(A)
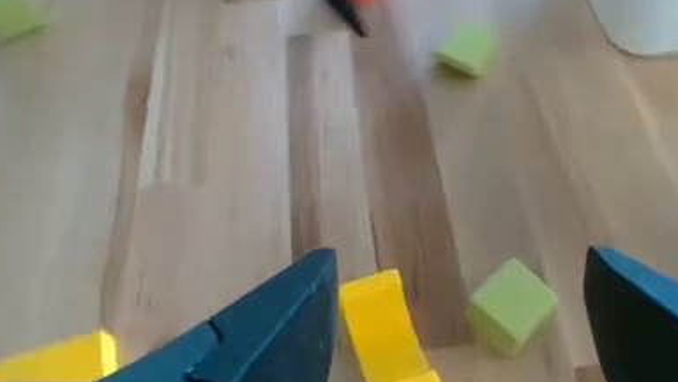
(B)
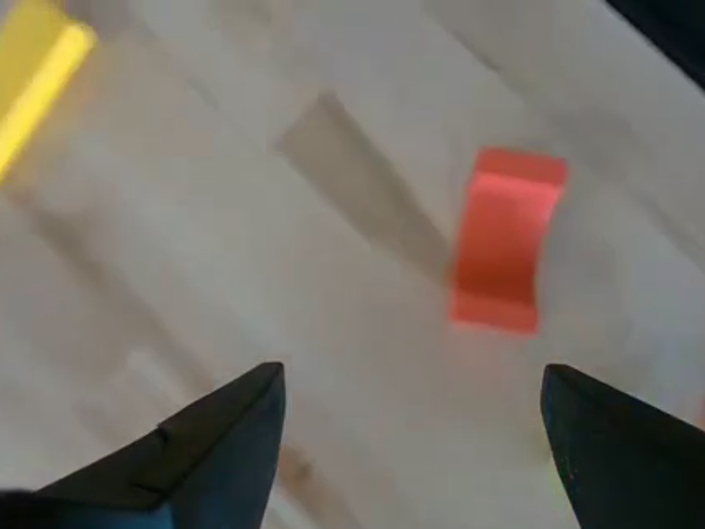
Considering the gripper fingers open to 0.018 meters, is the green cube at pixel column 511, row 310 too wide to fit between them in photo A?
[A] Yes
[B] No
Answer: [A] Yes
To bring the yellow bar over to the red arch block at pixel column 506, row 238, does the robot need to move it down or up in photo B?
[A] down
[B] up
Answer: [A] down
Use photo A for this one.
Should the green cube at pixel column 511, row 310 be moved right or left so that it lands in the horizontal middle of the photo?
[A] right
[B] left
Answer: [B] left
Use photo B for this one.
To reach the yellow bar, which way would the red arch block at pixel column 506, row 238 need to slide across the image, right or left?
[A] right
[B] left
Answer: [B] left
